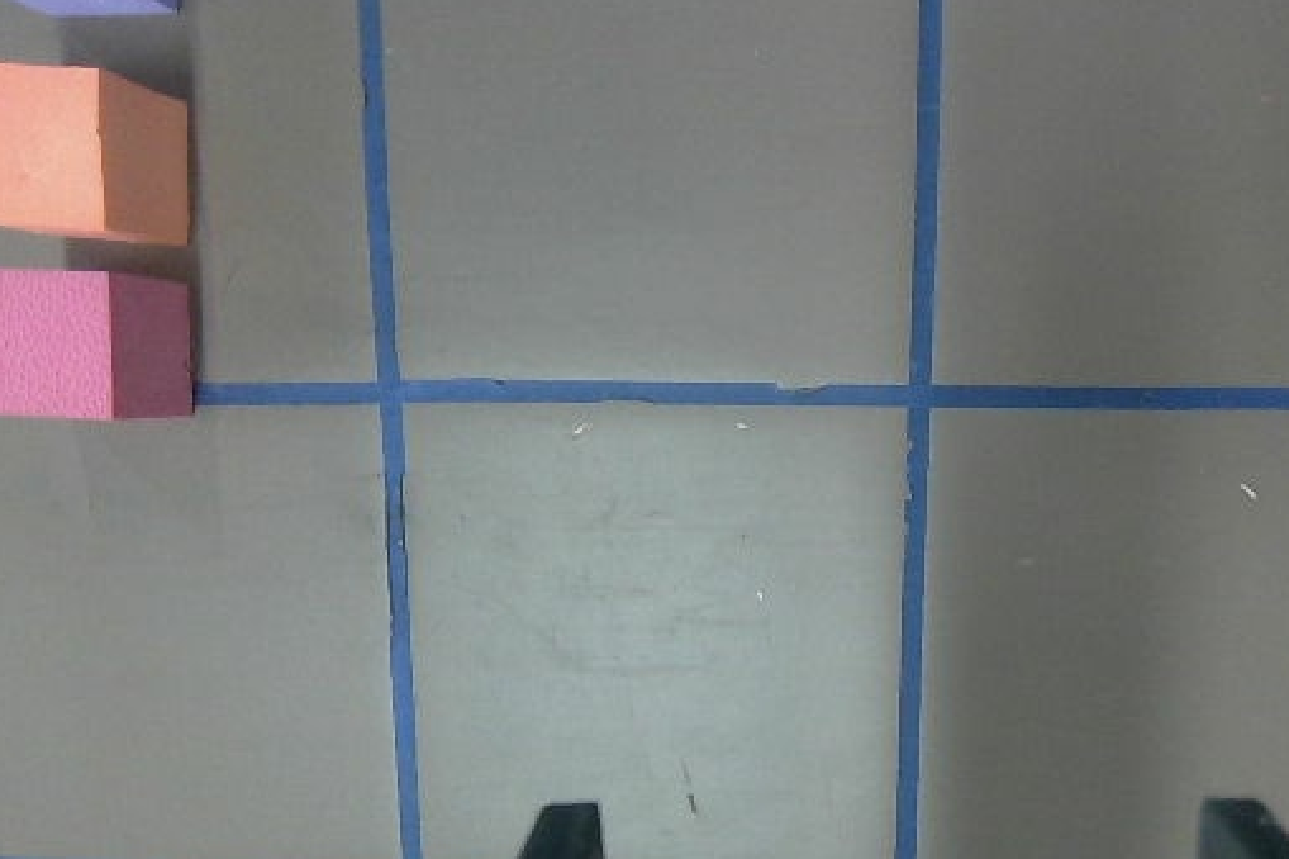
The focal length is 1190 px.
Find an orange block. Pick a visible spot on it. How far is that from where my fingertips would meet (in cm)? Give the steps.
Where the fingertips would meet: at (901, 839), depth ≈ 15.9 cm
Orange block: at (82, 148), depth ≈ 46.5 cm
Ahead = object depth - fingertip depth = 46.5 - 15.9 = 30.6 cm
Right of the fingertips ≈ -30.1 cm
Down from the fingertips ≈ -19.8 cm
Total distance = sqrt(ahead^2 + right^2 + down^2) = sqrt(30.6^2 + (-30.1)^2 + (-19.8)^2) = 47.3 cm
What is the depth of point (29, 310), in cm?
47.6
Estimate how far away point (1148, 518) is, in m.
0.531
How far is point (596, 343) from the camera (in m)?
0.526
